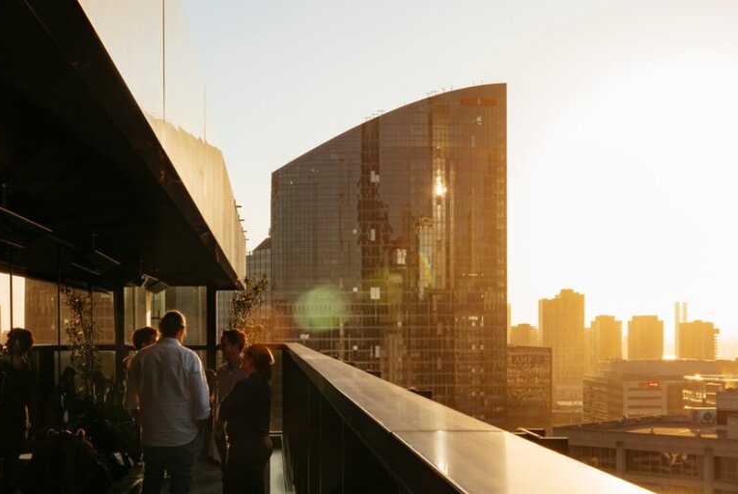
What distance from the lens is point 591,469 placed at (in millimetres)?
1181

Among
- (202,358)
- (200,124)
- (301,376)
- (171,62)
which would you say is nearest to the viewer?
(171,62)

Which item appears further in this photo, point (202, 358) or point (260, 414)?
point (202, 358)

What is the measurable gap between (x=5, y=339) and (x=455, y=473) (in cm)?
483

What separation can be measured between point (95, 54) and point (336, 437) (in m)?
1.76

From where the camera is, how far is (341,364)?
5178 millimetres

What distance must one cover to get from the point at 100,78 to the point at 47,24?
479mm

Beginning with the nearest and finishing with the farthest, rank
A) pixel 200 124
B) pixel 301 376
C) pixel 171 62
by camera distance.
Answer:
pixel 171 62 → pixel 200 124 → pixel 301 376

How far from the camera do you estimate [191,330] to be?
13725 millimetres

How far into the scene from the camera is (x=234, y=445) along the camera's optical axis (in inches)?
255

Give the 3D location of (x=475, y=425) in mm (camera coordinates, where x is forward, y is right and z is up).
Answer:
(1892, 208, -347)

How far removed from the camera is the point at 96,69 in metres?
2.40

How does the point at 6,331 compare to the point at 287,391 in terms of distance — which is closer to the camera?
the point at 6,331

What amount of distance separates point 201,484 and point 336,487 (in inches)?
267

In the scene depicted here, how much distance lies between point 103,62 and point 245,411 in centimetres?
445

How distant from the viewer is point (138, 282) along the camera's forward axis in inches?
423

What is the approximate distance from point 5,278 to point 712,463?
80187 millimetres

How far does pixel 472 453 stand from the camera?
56.6 inches

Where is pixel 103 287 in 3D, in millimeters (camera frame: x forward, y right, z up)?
(9579, -2630, -398)

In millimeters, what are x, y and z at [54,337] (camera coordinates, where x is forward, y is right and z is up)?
(7032, -2292, -658)

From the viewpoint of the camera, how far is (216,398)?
825 cm

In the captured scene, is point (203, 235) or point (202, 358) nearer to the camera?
point (203, 235)

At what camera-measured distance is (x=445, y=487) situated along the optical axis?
1.25 meters
